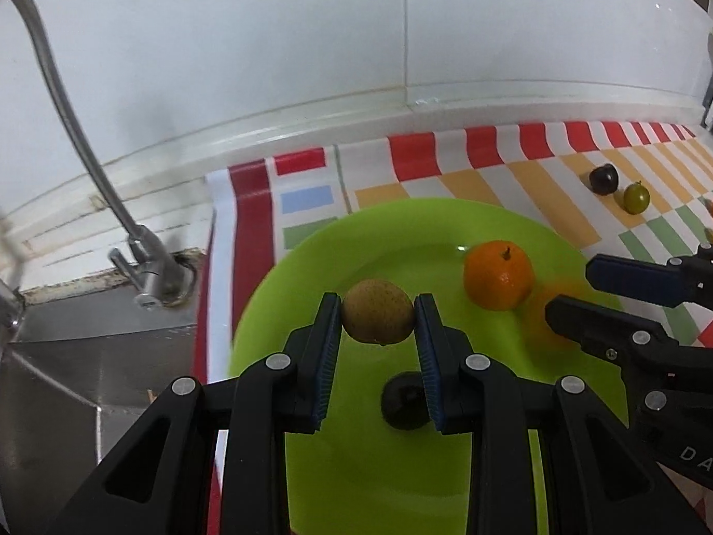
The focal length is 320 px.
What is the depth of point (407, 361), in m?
0.154
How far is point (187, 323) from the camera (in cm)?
19.2
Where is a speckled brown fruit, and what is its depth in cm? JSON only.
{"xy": [379, 311], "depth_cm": 10.7}
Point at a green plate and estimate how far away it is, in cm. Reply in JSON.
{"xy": [329, 466], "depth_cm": 11.2}
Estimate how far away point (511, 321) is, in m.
0.163
